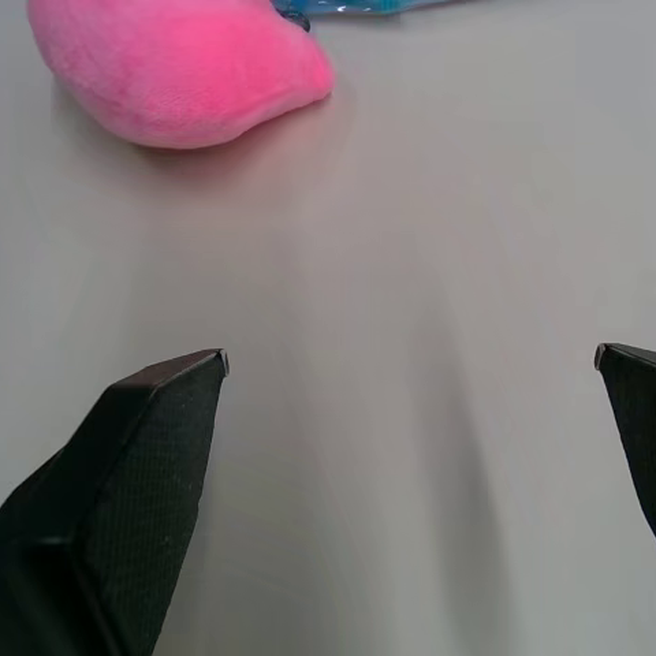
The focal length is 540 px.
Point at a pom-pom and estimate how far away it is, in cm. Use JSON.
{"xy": [168, 70], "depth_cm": 16.2}
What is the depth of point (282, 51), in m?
0.184
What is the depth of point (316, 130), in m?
0.222
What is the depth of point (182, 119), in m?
0.168
